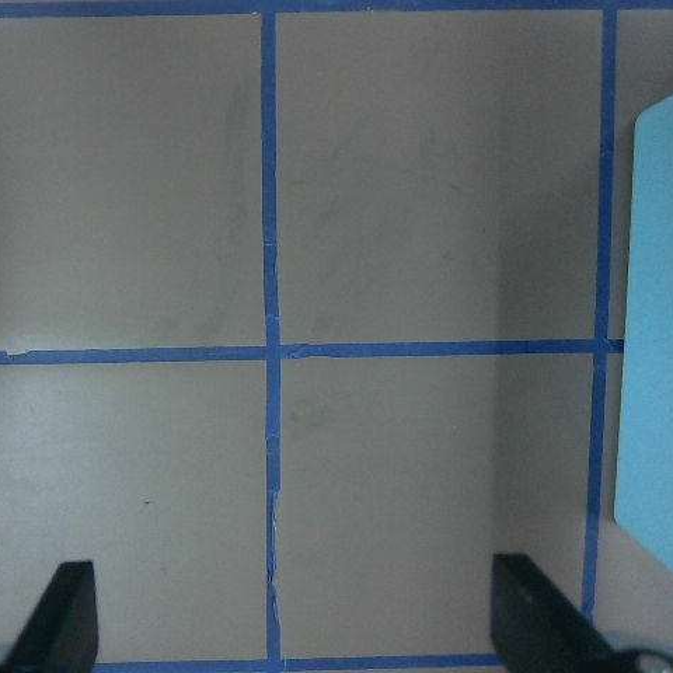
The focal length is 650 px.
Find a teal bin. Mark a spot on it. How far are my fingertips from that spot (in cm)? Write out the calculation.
Where the fingertips would meet: pixel (290, 575), depth ≈ 16.0 cm
Teal bin: pixel (659, 323), depth ≈ 42.3 cm
Ahead = object depth - fingertip depth = 42.3 - 16.0 = 26.3 cm
Right of the fingertips ≈ 26.0 cm
Down from the fingertips ≈ -6.6 cm
Total distance = √(ahead² + right² + down²) = √(26.3² + 26.0² + (-6.6)²) = 37.6 cm
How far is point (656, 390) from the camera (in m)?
0.426
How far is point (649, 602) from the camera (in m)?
0.490
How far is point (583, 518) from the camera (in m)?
0.482
